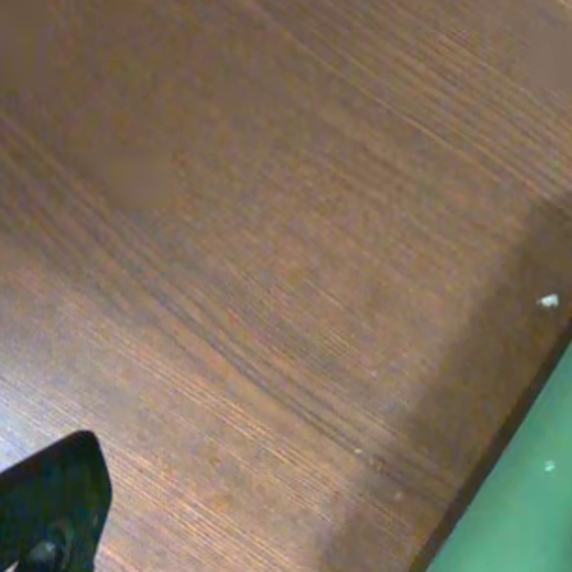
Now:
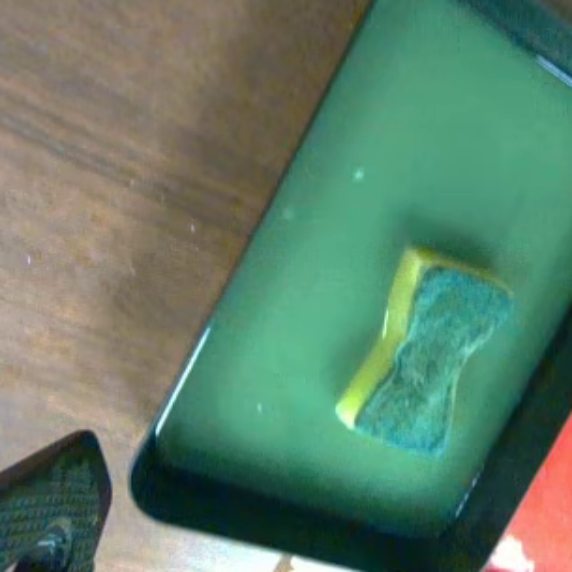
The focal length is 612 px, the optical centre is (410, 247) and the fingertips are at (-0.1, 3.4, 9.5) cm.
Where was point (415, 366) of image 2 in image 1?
out of view
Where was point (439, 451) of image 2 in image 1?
out of view
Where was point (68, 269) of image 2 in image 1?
[293, 520]
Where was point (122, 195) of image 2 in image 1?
[347, 461]
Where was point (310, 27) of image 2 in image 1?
[518, 335]
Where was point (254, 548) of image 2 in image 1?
out of view
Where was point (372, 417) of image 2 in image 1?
out of view
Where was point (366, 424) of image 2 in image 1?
out of view
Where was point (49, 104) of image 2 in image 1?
[308, 382]
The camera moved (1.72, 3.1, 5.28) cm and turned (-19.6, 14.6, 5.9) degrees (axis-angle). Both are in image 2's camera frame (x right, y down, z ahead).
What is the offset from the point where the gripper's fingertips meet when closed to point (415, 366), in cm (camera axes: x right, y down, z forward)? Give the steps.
Same point in image 1: out of view, so can't triangulate
Depth ~ 29.4 cm
Right of the camera = (x - centre x) * depth / focal length = (415 - 410) * 29.4 / 612 = 0.2 cm
Down from the camera = (y - centre y) * depth / focal length = (366 - 247) * 29.4 / 612 = 5.7 cm
From the fingertips = (right, down, depth) - fingertips = (0.2, 5.7, 29.4) - (-0.1, 3.4, 9.5) = (0.3, 2.3, 19.9) cm
Between the fingers? no
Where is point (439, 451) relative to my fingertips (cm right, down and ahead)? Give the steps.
Same point in image 1: out of view, so can't triangulate
Depth ~ 30.9 cm
Right of the camera = (x - centre x) * depth / focal length = (439 - 410) * 30.9 / 612 = 1.5 cm
Down from the camera = (y - centre y) * depth / focal length = (451 - 247) * 30.9 / 612 = 10.3 cm
From the fingertips = (right, down, depth) - fingertips = (1.5, 10.3, 30.9) - (-0.1, 3.4, 9.5) = (1.6, 6.9, 21.4) cm
Between the fingers? no
